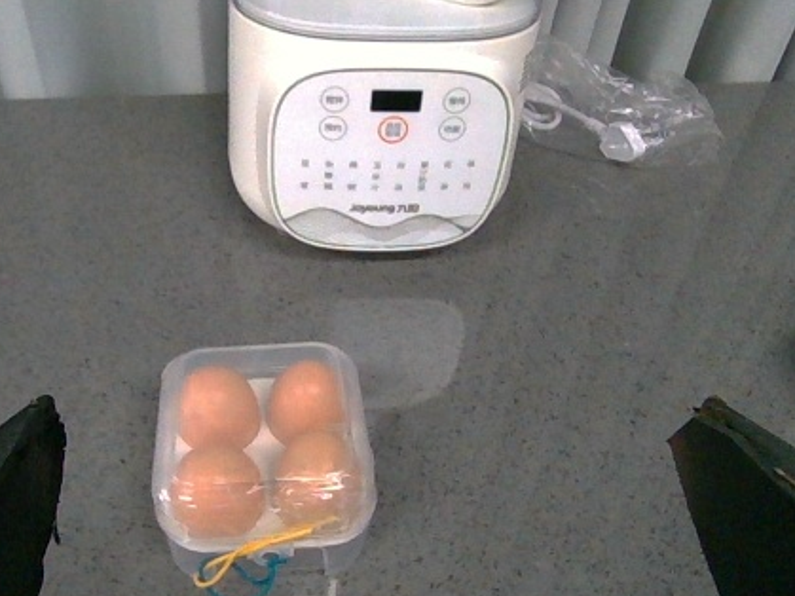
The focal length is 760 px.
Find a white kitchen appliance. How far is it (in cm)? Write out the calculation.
Position in the image: (386, 12)
Endpoints: (230, 22), (535, 26)
Apparent size = √((535 − 230)² + (26 − 22)²) = 305 px
Physical size ≈ 19.0 cm
Depth = focal length × physical size ÷ apparent size = 760 × 19.0 ÷ 305 = 47.3 cm
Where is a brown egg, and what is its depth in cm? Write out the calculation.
Position in the image: (221, 414)
Endpoints: (181, 407), (257, 407)
Apparent size = 257 − 181 = 76 px
Physical size ≈ 3.6 cm
Depth = focal length × physical size ÷ apparent size = 760 × 3.6 ÷ 76 = 36.0 cm
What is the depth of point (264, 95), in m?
0.47
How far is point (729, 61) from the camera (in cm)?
79.8
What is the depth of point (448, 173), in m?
0.49
